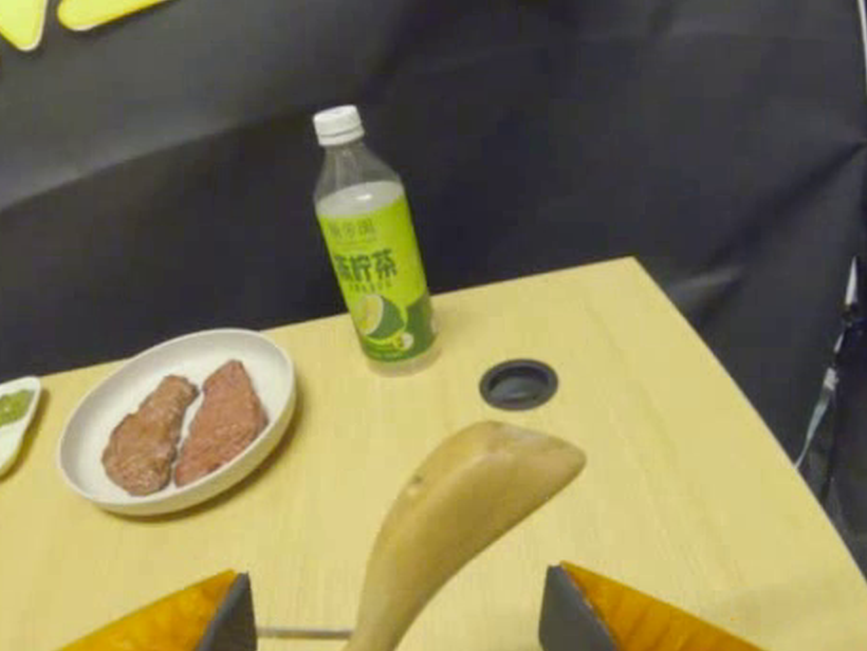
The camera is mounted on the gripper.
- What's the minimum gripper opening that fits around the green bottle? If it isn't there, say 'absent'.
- Roughly 0.061 m.
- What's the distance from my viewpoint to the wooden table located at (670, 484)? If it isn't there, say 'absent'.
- Roughly 0.295 m.
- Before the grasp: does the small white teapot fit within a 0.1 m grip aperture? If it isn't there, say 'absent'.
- absent
